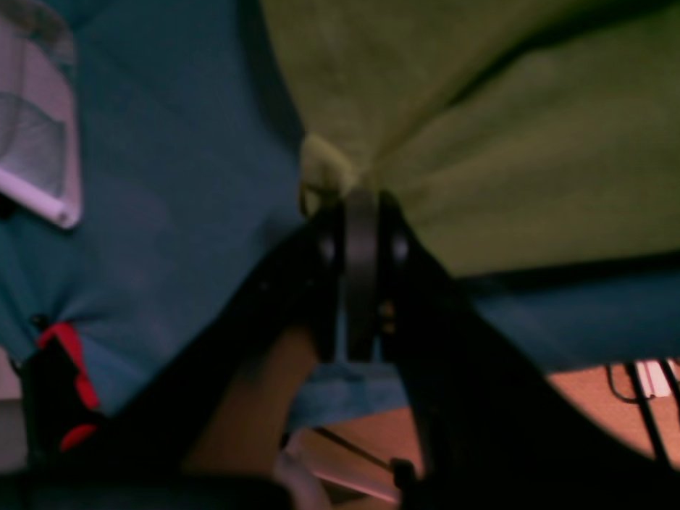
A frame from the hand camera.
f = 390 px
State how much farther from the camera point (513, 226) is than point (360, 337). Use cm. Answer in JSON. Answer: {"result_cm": 3.0}
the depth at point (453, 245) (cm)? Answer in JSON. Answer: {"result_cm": 13.2}
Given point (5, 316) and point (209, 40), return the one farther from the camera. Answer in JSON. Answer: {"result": "point (5, 316)"}
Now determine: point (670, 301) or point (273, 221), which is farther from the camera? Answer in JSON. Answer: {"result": "point (273, 221)"}
